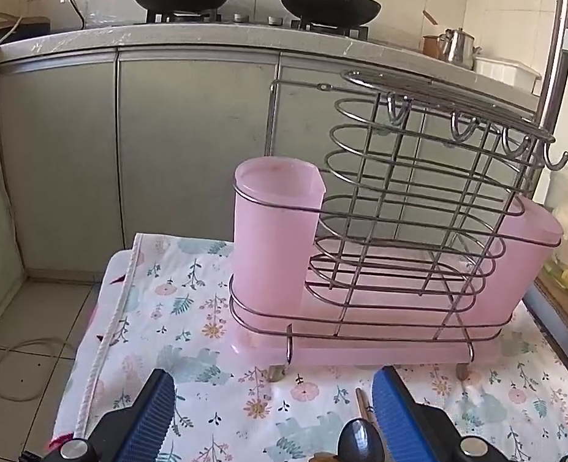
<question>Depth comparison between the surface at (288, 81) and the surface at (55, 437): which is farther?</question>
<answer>Of the two, the surface at (288, 81) and the surface at (55, 437), the farther is the surface at (288, 81).</answer>
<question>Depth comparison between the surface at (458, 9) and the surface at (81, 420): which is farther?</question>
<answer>Of the two, the surface at (458, 9) and the surface at (81, 420), the farther is the surface at (458, 9).</answer>
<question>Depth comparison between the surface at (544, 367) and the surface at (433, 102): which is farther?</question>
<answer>Of the two, the surface at (544, 367) and the surface at (433, 102), the farther is the surface at (544, 367).</answer>
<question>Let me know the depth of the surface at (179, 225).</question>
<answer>From the viewpoint of this photo, the surface at (179, 225) is 102 centimetres away.</answer>
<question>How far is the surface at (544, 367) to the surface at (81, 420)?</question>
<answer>The surface at (81, 420) lies at a distance from the surface at (544, 367) of about 47 centimetres.</answer>
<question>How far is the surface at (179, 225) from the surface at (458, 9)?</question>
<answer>The segment joining the surface at (179, 225) and the surface at (458, 9) has a length of 140 centimetres.</answer>
